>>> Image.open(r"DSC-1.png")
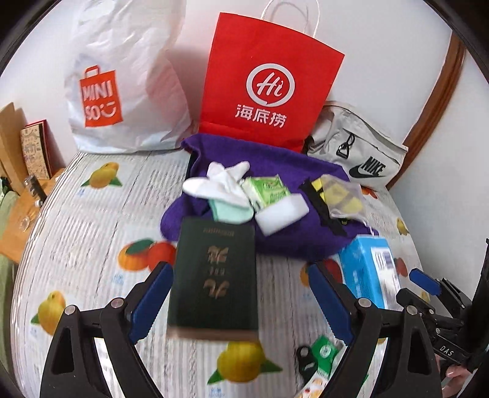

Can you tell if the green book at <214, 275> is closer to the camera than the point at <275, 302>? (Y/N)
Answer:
Y
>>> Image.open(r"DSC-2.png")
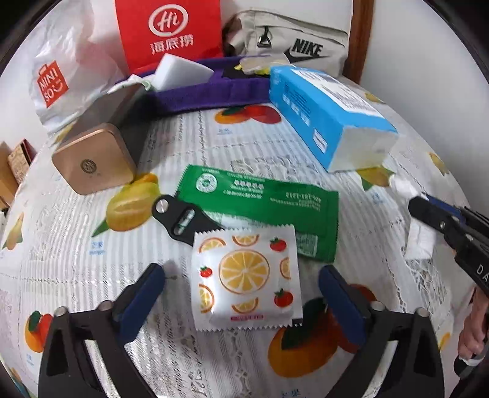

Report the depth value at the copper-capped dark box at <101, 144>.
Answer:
11.2 cm
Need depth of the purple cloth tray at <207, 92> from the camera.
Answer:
20.0 cm
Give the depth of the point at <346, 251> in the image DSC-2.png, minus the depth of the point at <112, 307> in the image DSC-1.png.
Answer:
5.6 cm
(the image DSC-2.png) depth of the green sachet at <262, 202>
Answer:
13.1 cm
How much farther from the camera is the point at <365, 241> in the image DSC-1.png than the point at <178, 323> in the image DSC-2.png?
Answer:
14.3 cm
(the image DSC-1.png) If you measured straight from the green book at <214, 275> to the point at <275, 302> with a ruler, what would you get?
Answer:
10.4 cm
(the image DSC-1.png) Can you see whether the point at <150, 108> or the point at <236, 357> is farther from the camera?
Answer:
The point at <150, 108>
